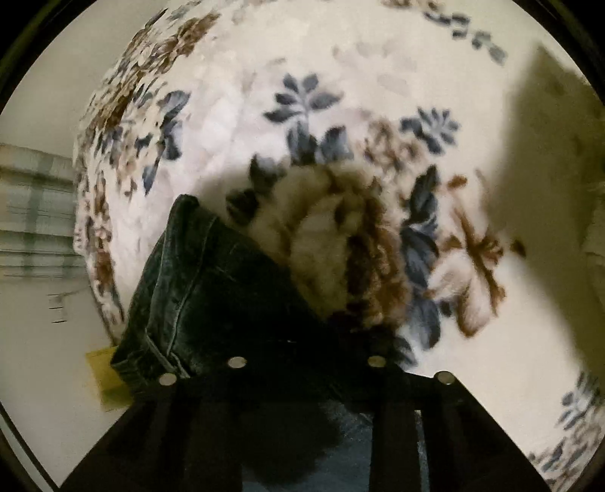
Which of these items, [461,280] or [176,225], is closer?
[461,280]

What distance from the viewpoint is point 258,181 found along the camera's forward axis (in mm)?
133

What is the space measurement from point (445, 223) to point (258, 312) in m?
0.107

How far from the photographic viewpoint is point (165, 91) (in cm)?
17.6

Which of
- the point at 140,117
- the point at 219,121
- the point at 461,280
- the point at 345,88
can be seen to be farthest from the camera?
the point at 140,117

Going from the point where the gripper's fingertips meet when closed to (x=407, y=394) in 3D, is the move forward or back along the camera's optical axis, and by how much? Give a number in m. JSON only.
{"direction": "back", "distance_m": 0.066}

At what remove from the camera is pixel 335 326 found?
118 millimetres

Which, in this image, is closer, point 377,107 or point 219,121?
point 377,107

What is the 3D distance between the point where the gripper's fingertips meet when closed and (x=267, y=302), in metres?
0.025

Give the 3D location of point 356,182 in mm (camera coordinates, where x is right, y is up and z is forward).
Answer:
(27, 39, 116)

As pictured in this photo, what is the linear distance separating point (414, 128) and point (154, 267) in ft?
0.657

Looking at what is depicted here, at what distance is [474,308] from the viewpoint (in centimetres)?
9.4

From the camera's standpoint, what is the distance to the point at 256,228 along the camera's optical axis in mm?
133

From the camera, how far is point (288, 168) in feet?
0.418

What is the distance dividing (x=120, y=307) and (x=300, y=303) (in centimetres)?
25.8

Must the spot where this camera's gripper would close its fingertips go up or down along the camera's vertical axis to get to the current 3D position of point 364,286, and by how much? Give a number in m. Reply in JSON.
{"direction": "up", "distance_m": 0.020}

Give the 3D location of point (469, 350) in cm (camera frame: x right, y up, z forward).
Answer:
(8.8, -5.0, 9.3)

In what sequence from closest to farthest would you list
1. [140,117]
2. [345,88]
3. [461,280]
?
[461,280] < [345,88] < [140,117]

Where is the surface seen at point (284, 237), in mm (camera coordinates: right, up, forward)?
(-11, 10, 127)

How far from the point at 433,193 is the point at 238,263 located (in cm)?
11.1

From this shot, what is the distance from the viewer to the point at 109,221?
212 millimetres

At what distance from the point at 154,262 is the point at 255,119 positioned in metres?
0.129

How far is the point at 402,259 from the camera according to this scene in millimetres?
107

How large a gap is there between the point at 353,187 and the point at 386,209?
0.068 feet

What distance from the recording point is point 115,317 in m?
0.235

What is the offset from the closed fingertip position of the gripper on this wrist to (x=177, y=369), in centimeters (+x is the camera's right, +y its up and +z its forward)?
(-8.8, -4.5, 0.1)

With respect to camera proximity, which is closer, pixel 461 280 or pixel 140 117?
pixel 461 280
